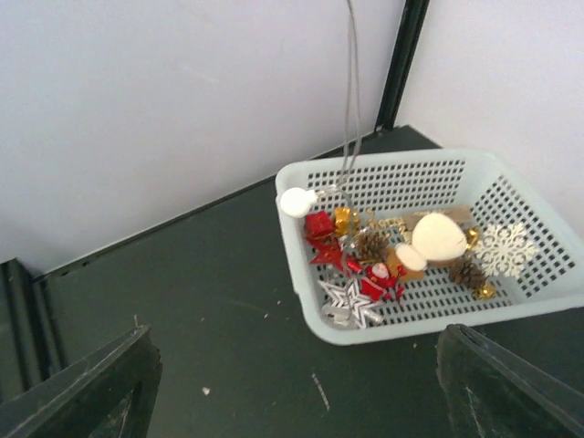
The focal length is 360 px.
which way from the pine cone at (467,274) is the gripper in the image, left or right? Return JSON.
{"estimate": "left"}
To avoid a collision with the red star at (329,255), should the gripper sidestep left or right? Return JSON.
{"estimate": "left"}
